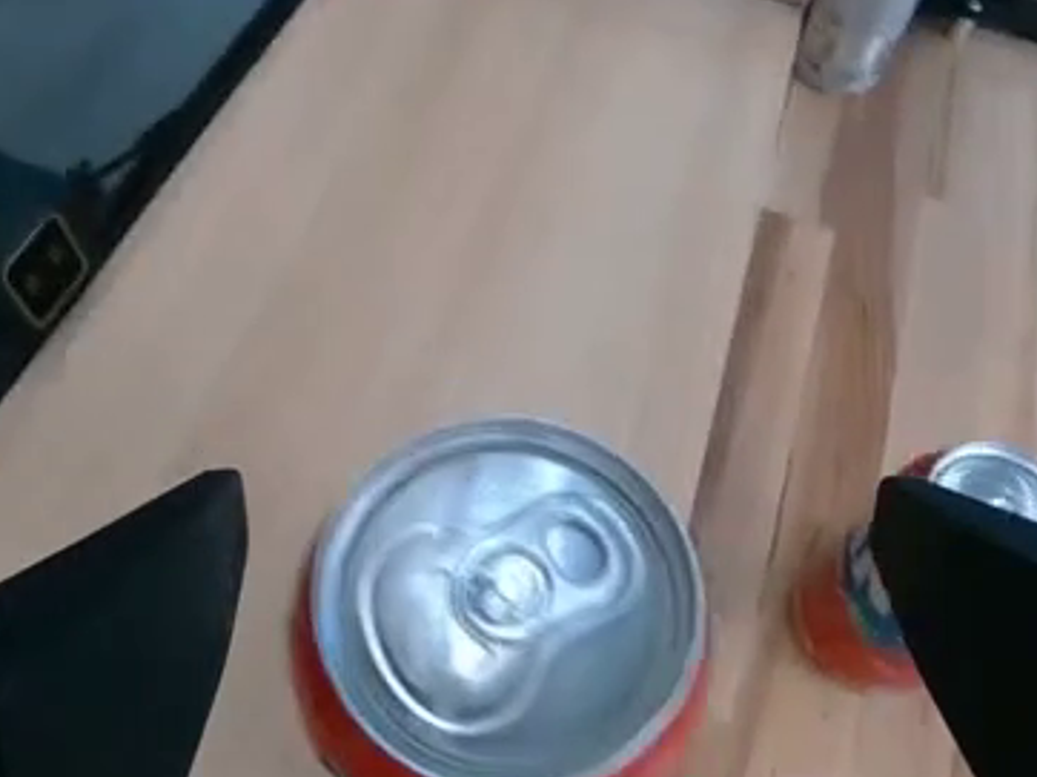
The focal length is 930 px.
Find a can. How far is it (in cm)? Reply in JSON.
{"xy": [499, 609], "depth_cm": 12.8}
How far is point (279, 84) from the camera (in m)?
0.352
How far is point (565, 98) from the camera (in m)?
0.358
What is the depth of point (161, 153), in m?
0.525
